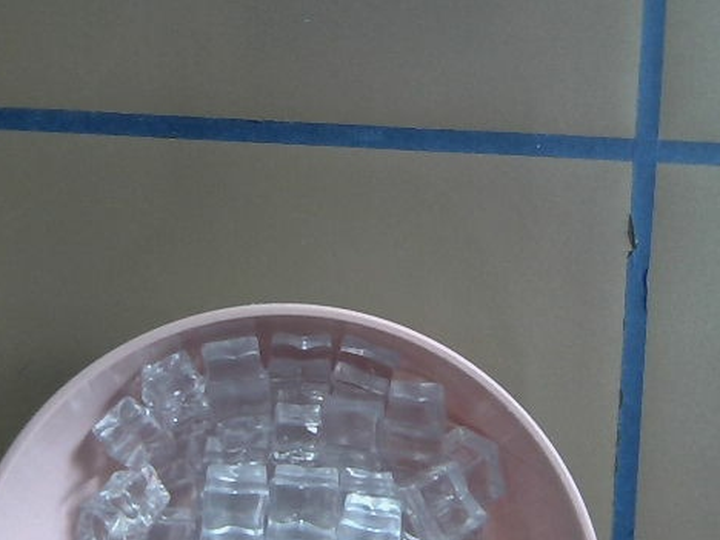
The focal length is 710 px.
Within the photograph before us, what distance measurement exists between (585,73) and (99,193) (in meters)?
0.221

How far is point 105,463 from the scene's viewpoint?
0.269 metres

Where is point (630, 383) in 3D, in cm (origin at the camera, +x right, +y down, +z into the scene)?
(12.1, 5.1, 32.2)

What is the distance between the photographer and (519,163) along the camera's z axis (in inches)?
12.39

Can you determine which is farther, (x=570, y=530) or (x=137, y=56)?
(x=137, y=56)

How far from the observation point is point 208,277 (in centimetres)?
31.6

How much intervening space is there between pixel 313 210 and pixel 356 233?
0.071 ft

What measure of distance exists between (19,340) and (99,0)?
154 millimetres

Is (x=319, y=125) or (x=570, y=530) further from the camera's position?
(x=319, y=125)

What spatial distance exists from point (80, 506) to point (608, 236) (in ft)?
0.803

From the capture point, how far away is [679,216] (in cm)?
31.8

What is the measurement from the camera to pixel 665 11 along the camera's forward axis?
311 mm

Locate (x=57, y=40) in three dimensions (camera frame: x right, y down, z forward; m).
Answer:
(-0.133, -0.101, 0.308)

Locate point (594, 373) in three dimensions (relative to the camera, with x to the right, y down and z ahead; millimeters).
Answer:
(105, 46, 322)

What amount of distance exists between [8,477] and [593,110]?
0.880 ft

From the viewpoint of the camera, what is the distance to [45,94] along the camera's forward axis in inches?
12.17

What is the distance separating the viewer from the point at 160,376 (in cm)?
26.1

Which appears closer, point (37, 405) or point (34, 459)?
point (34, 459)

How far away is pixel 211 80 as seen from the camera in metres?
0.310

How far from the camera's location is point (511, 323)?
0.319m

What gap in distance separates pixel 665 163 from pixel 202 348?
21.5 centimetres
